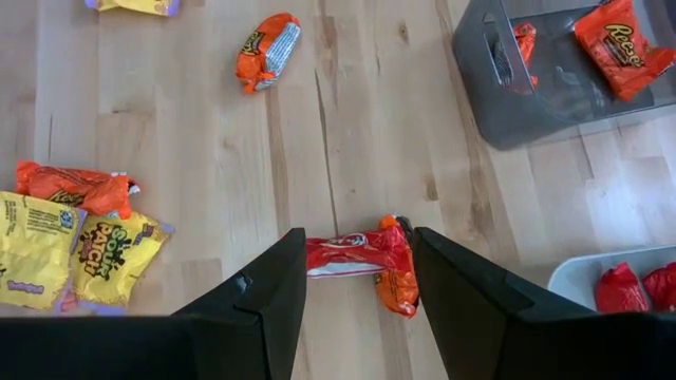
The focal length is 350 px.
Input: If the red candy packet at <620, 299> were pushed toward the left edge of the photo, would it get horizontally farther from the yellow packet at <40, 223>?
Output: No
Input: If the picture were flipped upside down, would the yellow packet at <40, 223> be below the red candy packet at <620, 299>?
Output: Yes
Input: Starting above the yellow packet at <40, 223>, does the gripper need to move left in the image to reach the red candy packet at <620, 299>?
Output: No
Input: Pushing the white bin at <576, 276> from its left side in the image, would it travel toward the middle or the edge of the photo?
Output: The edge
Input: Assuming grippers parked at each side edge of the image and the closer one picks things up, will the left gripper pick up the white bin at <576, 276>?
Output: No
